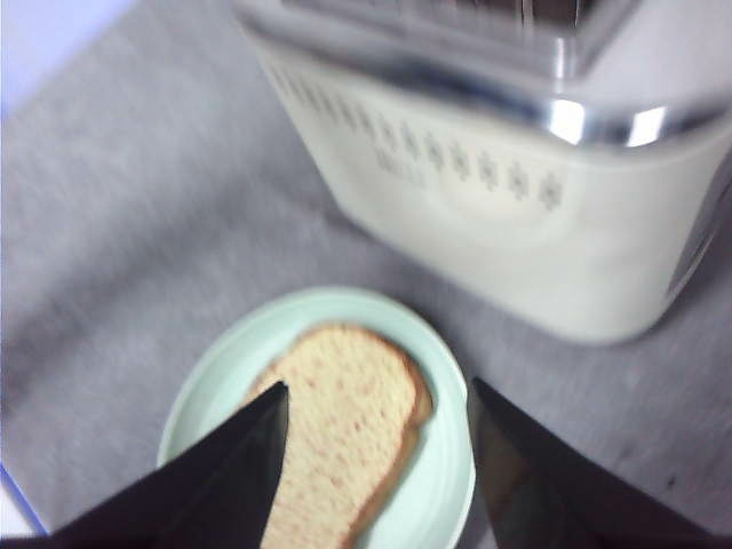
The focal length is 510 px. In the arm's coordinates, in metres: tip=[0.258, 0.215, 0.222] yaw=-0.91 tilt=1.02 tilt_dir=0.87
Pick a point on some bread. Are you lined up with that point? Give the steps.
Bread: at (343, 424)
Going straight down, the gripper lands at: (492, 532)
Offset right in the picture ~ -0.076 m
Offset up in the picture ~ 0.055 m
Picture right, in the arm's axes = (cos(yaw), sin(yaw)) = (cos(-0.91), sin(-0.91)) = (0.614, -0.790)
Picture up, in the arm's axes = (-sin(yaw), cos(yaw)) = (0.790, 0.614)
Move = offset right * picture right + offset up * picture up = -0.076 * (0.614, -0.790) + 0.055 * (0.790, 0.614) = (-0.003, 0.094) m
Goal = tip + move = (0.258, 0.215) + (-0.003, 0.094) = (0.255, 0.309) m
Length of the move = sqrt((-0.003)**2 + 0.094**2) = 0.094 m
Lined up (within 0.02 m)? 0.094 >= 0.02, so no
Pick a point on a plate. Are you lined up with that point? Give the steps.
Plate: at (230, 365)
Going straight down, the gripper lands at: (492, 532)
Offset right in the picture ~ -0.162 m
Offset up in the picture ~ 0.107 m
Picture right, in the arm's axes = (cos(yaw), sin(yaw)) = (cos(-0.91), sin(-0.91)) = (0.614, -0.790)
Picture up, in the arm's axes = (-sin(yaw), cos(yaw)) = (0.790, 0.614)
Move = offset right * picture right + offset up * picture up = -0.162 * (0.614, -0.790) + 0.107 * (0.790, 0.614) = (-0.015, 0.194) m
Goal = tip + move = (0.258, 0.215) + (-0.015, 0.194) = (0.243, 0.409) m
Length of the move = sqrt((-0.015)**2 + 0.194**2) = 0.195 m
Lined up (within 0.02 m)? 0.195 >= 0.02, so no
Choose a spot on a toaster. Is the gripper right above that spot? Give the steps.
Toaster: at (492, 216)
Going straight down, the gripper lands at: (492, 532)
Offset right in the picture ~ 0.031 m
Offset up in the picture ~ 0.114 m
Picture right, in the arm's axes = (cos(yaw), sin(yaw)) = (cos(-0.91), sin(-0.91)) = (0.614, -0.790)
Picture up, in the arm's axes = (-sin(yaw), cos(yaw)) = (0.790, 0.614)
Move = offset right * picture right + offset up * picture up = 0.031 * (0.614, -0.790) + 0.114 * (0.790, 0.614) = (0.109, 0.046) m
Goal = tip + move = (0.258, 0.215) + (0.109, 0.046) = (0.367, 0.261) m
Length of the move = sqrt(0.109**2 + 0.046**2) = 0.118 m
Lined up (within 0.02 m)? 0.118 >= 0.02, so no
